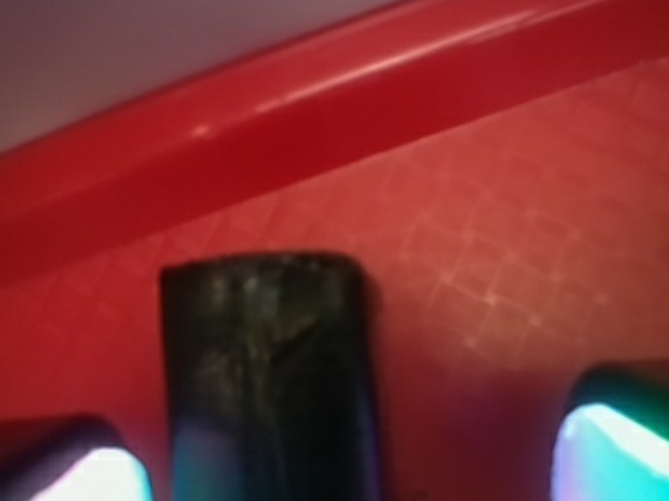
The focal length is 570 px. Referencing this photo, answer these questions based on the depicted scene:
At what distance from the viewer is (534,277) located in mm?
96

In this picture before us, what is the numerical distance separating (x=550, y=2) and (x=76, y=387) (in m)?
0.11

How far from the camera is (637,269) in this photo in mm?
94

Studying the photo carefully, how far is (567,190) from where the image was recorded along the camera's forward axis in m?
0.10

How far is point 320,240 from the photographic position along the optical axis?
103 mm

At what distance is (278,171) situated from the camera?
10.3cm

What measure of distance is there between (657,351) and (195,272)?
2.99 inches

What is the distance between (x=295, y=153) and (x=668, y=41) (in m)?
0.07

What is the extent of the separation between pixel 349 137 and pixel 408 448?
0.06 m

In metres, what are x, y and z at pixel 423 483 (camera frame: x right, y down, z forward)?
(0.015, 0.039, 0.094)

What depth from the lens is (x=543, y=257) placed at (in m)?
0.10

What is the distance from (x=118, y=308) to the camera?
107 mm

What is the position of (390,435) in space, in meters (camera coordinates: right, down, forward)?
(0.010, 0.032, 0.096)

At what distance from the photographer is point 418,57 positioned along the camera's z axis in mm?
94

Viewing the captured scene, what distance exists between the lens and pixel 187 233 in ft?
0.35

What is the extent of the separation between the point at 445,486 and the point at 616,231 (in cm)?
5.3

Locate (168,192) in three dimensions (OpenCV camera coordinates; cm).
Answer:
(-3.0, -1.1, 10.3)
